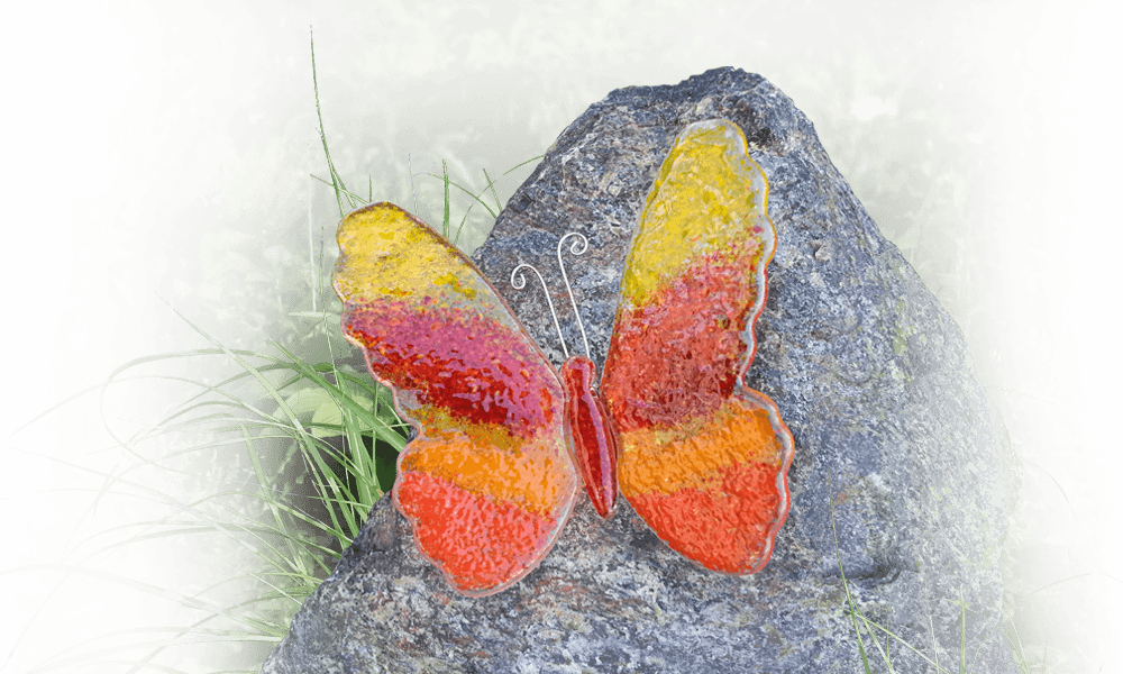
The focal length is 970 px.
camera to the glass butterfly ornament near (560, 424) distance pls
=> around 59.9 centimetres
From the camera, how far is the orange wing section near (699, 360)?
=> around 56.8 centimetres
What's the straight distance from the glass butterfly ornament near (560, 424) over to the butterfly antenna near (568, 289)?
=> around 10.6 centimetres
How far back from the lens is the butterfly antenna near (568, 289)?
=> around 66.1 centimetres
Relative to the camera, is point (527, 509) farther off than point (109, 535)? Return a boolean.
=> false
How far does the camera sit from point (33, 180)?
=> around 86.1 centimetres
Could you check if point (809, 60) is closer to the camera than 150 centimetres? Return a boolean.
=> true
